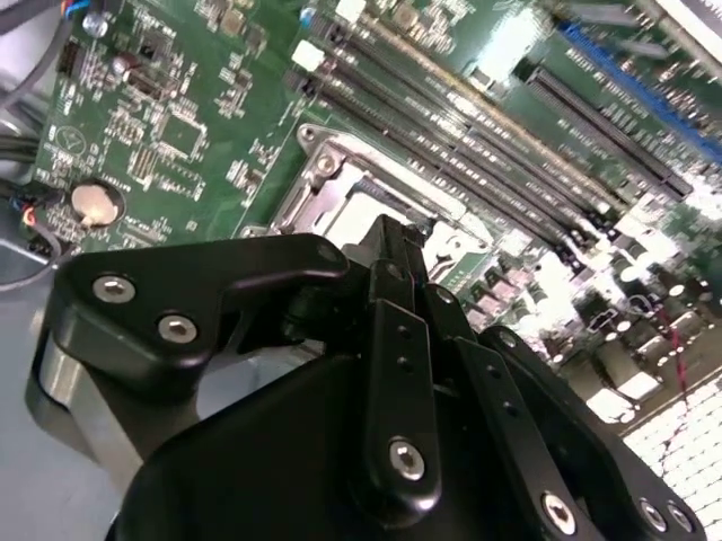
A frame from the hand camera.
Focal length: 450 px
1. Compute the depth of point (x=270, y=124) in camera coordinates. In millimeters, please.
184 mm.
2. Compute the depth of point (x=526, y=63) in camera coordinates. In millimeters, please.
169 mm.
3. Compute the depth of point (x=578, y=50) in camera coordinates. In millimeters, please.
166 mm.
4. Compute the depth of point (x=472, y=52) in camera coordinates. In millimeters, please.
168 mm.
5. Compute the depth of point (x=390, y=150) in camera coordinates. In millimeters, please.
188 mm.
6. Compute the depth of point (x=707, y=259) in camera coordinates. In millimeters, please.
214 mm.
